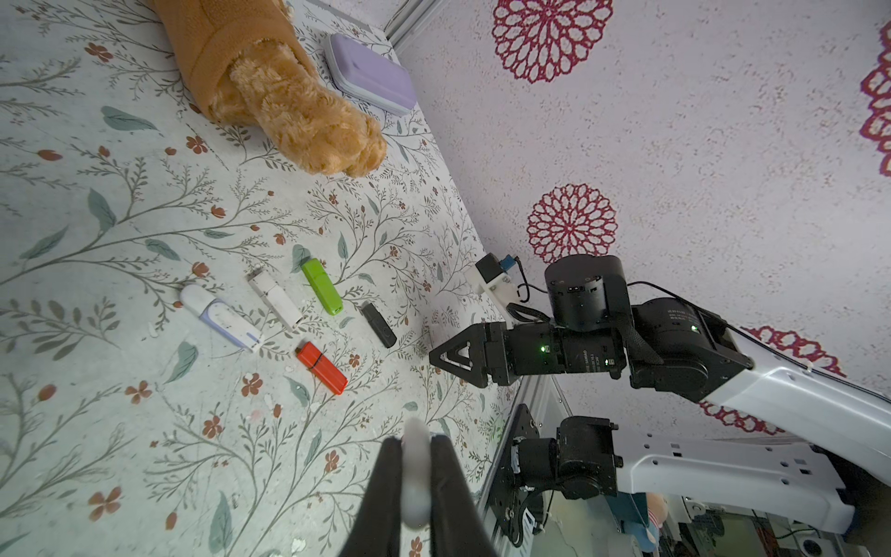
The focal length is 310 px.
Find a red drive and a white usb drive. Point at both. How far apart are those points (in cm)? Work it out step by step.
Red drive: pixel (311, 356), depth ≈ 29.5 cm
White usb drive: pixel (264, 285), depth ≈ 28.3 cm
Difference in the image plane ≈ 7.4 cm
Depth difference = 29.5 - 28.3 = 1.2 cm
Straight-line distance = sqrt(difference in the image plane^2 + depth difference^2) = sqrt(7.4^2 + 1.2^2) = 7.5 cm
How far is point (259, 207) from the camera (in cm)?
31.3
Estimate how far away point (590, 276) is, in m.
0.297
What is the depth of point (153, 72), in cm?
27.5
